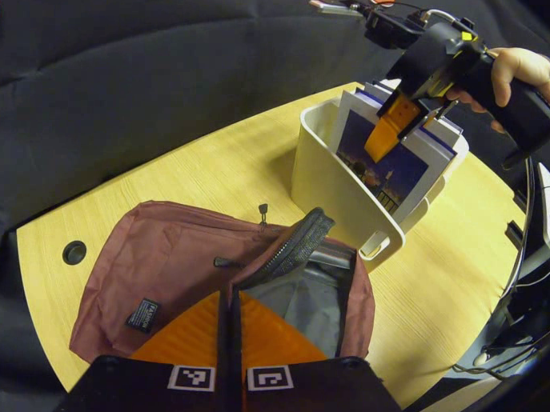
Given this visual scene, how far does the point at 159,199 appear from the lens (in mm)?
445

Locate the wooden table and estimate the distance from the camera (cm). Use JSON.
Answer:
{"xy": [190, 174], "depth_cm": 49.0}

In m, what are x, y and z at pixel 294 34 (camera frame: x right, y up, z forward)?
(0.060, 0.377, 0.399)

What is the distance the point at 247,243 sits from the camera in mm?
332

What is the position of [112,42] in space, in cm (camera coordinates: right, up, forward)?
(-18.9, 23.6, 20.9)

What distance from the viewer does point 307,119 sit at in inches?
14.15

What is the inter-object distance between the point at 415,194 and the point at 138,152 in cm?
46.4

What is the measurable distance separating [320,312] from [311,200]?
20.7cm

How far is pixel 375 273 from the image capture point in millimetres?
401

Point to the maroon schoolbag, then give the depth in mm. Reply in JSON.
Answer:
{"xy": [158, 262], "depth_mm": 290}

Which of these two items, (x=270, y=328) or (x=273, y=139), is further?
(x=273, y=139)

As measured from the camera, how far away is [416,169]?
0.26 metres

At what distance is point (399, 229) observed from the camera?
11.82 inches

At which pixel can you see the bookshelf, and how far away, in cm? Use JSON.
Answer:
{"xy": [334, 190], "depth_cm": 37.0}

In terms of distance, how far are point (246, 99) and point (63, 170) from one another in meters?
0.40

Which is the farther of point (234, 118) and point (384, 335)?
point (234, 118)

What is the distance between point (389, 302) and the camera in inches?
14.45

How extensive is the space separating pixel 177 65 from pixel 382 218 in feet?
1.26

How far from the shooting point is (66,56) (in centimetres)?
17.9

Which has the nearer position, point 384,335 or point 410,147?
point 410,147
